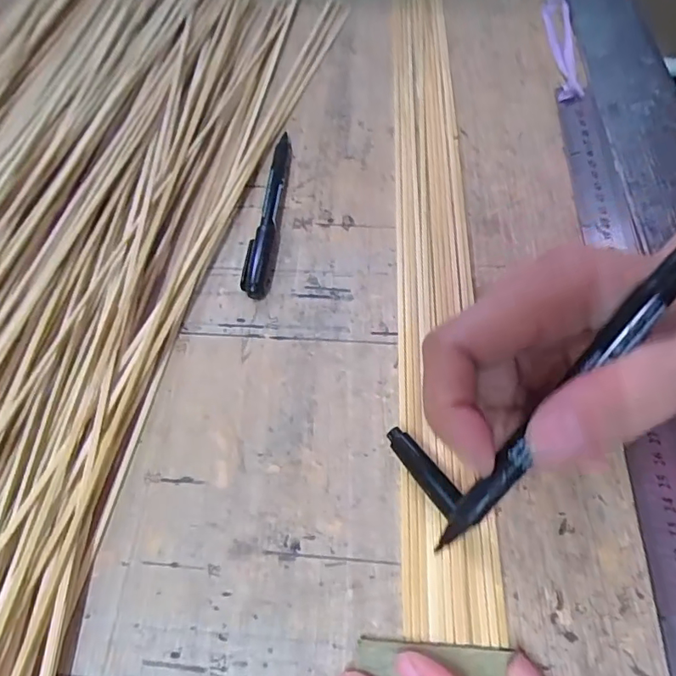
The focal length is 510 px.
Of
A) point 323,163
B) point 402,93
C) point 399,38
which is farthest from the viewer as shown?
point 399,38

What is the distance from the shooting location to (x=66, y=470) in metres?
0.21

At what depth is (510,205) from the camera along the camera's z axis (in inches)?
12.08

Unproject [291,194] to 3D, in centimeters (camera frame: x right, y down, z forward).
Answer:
(-2.8, -8.8, 31.5)

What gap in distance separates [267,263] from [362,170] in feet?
0.31

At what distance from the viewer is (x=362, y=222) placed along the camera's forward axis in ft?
0.99

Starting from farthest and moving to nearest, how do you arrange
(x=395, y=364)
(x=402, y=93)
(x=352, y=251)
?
(x=402, y=93)
(x=352, y=251)
(x=395, y=364)

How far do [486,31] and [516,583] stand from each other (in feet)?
1.31

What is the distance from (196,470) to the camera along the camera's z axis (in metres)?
0.23

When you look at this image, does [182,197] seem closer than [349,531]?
No

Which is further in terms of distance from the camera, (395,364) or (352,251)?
(352,251)

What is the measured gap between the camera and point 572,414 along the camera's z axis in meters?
0.13

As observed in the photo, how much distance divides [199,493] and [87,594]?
5.4cm

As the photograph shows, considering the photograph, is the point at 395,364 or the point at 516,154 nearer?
the point at 395,364

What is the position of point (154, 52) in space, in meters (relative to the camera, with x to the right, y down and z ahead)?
(-0.126, -0.196, 0.352)

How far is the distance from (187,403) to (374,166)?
18.8cm

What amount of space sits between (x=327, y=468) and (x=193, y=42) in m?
0.32

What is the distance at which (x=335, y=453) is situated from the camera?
0.23 meters

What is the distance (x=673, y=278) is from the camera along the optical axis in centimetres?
14.0

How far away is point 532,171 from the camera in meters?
0.33

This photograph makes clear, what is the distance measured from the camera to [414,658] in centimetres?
17.8

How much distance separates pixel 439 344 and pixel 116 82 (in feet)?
0.97

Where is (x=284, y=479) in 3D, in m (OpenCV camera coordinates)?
(-0.023, 0.061, 0.222)
